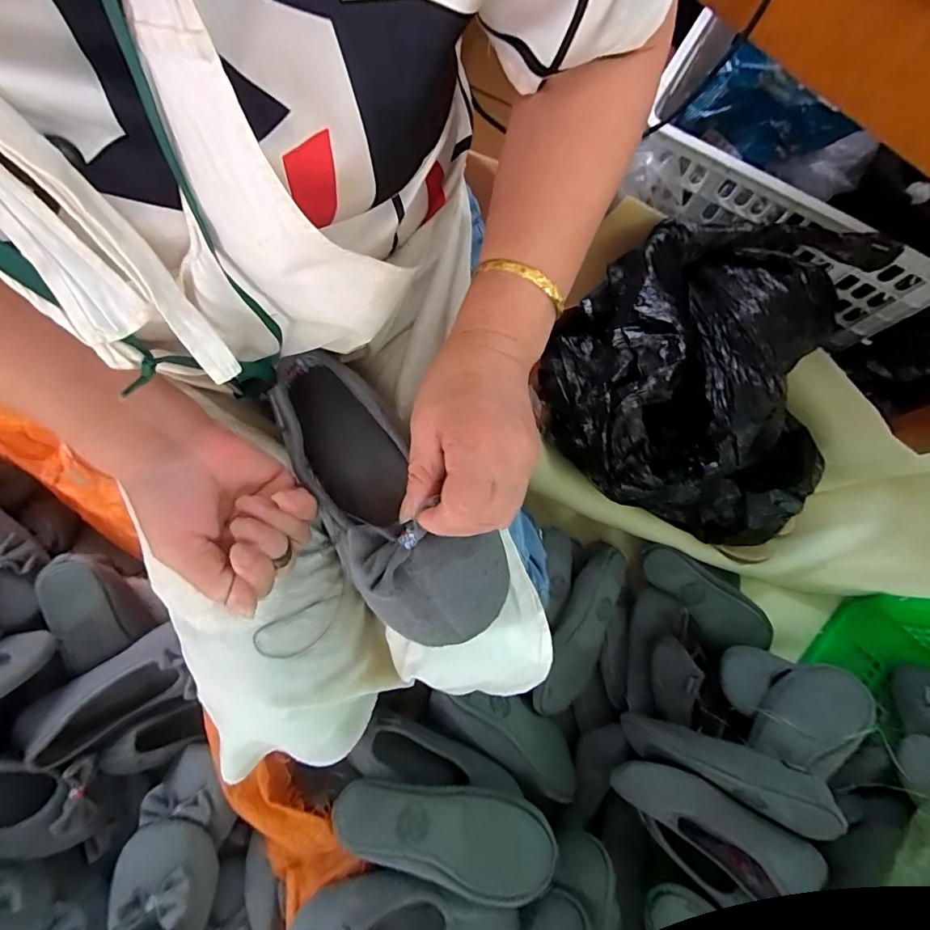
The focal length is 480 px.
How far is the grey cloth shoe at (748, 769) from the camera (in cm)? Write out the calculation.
Opposite edges: (622, 714), (847, 826)
True size across the line of sight: about 31.6 cm
Size in pixels = sqrt((847 - 622)^2 + (826 - 714)^2) = 251 px
Depth = focal length * true size / size in pixels = 480 * 31.6 / 251 = 60.4 cm
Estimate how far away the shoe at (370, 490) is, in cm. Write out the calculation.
Opposite edges: (275, 371), (494, 621)
True size across the line of sight: about 22.1 cm
Size in pixels = sqrt((494 - 275)^2 + (621 - 371)^2) = 332 px
Depth = focal length * true size / size in pixels = 480 * 22.1 / 332 = 32.0 cm
